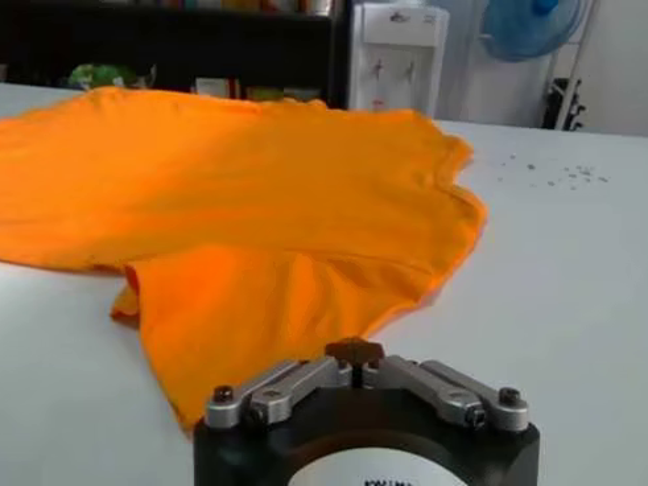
Pixel (556,169) appears at a camera distance of 458mm.
Of pixel (473,414) and pixel (550,407), the more remote from the camera is pixel (550,407).
The Euclidean distance from pixel (550,407) to pixel (556,169) measures 332mm.
